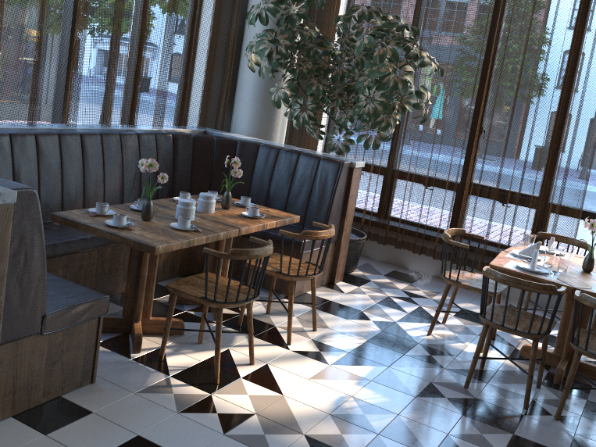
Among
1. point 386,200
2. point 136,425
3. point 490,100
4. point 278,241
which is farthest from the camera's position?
point 386,200

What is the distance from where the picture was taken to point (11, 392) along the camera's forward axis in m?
3.40

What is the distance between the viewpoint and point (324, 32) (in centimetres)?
737

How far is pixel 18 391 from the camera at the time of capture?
11.3 feet

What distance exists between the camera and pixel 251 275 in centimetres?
497

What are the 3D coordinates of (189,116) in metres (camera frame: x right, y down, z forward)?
(-1.09, -1.08, 6.91)

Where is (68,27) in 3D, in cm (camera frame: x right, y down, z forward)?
(-177, -151, 525)

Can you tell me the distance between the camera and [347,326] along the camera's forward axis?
541 centimetres

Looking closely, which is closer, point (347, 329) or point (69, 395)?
point (69, 395)

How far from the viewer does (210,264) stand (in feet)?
17.4

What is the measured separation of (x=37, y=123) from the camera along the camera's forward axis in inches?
208

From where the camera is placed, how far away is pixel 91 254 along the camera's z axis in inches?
195

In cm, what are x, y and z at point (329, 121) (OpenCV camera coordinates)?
(34, -111, 747)

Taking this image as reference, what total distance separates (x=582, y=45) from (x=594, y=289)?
2696 mm

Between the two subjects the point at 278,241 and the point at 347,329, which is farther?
the point at 278,241

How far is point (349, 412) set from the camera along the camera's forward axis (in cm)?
404

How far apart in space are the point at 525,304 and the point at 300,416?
308 cm

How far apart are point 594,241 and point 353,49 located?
2.98 metres

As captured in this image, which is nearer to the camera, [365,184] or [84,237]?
[84,237]

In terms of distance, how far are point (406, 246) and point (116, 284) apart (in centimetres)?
321

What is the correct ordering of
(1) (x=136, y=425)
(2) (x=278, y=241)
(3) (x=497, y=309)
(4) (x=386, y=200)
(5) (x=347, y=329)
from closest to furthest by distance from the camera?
(1) (x=136, y=425)
(3) (x=497, y=309)
(5) (x=347, y=329)
(2) (x=278, y=241)
(4) (x=386, y=200)

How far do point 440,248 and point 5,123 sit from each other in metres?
4.33

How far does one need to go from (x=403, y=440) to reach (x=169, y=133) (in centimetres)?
358
